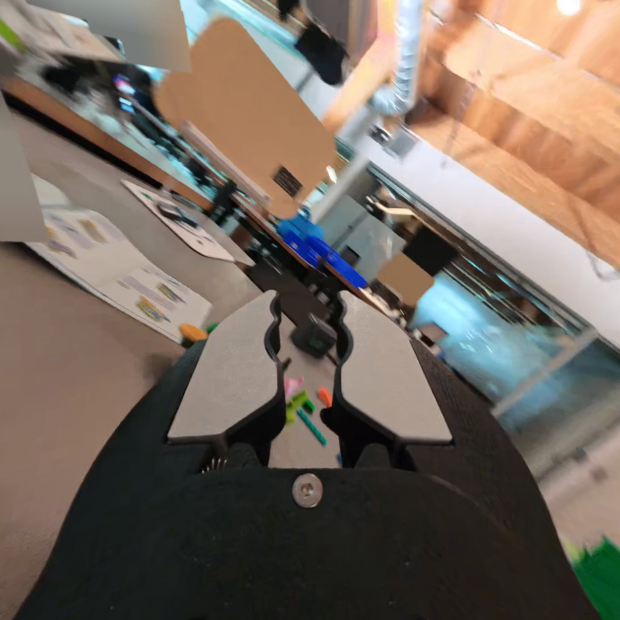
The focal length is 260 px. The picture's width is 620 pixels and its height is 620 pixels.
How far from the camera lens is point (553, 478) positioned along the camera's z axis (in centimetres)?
327.6

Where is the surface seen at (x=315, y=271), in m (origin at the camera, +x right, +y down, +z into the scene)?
(0.044, -0.283, 1.905)

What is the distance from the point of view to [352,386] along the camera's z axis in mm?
76

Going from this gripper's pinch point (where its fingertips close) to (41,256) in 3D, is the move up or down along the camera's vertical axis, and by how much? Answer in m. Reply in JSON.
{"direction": "up", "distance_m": 0.036}

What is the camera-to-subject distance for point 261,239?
2093 millimetres

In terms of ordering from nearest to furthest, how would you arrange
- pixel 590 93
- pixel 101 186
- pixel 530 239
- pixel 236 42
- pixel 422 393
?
1. pixel 422 393
2. pixel 101 186
3. pixel 236 42
4. pixel 590 93
5. pixel 530 239

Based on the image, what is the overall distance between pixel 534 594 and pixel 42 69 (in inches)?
34.97

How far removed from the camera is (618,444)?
310.1cm

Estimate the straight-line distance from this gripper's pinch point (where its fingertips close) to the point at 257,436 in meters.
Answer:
0.086

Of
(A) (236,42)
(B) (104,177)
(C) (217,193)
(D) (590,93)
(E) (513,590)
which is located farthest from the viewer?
(D) (590,93)

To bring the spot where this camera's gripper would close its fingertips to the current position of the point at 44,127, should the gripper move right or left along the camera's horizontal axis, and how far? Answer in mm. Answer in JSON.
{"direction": "left", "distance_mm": 455}

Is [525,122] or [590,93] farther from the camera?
[525,122]

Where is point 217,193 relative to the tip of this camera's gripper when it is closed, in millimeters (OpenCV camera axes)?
(-312, -384, 731)

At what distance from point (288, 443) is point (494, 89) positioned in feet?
11.459

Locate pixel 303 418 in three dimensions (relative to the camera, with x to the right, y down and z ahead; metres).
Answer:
(-0.007, 0.125, 0.299)

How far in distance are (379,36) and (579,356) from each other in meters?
4.639

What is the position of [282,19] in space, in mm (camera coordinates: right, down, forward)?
(-76, -794, 711)

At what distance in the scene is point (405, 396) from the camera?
0.239ft

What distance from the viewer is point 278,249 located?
79.87 inches

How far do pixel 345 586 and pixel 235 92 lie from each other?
0.688 meters

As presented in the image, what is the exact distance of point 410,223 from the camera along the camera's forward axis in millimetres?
4046

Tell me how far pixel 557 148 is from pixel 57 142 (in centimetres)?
426.9

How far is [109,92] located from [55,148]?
0.310 metres

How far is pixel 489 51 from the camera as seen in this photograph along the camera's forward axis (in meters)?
2.372

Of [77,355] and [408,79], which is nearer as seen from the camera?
[77,355]

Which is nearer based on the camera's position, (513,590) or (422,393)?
(513,590)

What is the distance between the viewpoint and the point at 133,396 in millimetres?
175
